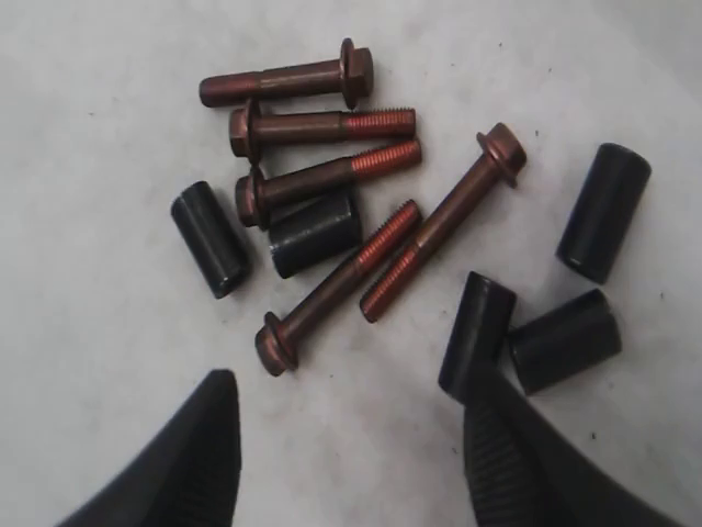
| the surface at 103,69 depth from viewpoint | 8.4 inches |
| direct distance the surface at 663,432–the surface at 478,303 | 2.8 inches |
| the surface at 151,479 to the bolts located at 330,291 straight line | 4.5 inches |
| the bolts located at 330,291 z-depth | 7.6 inches |
| estimated depth of the surface at 57,501 | 8.3 inches |
